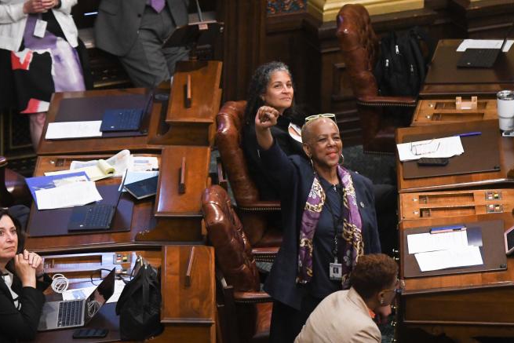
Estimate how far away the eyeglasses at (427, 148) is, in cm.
1078.9
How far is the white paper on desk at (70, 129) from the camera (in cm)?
1142.2
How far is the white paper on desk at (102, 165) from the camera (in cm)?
1085.9
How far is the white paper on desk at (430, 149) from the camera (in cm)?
1077.3
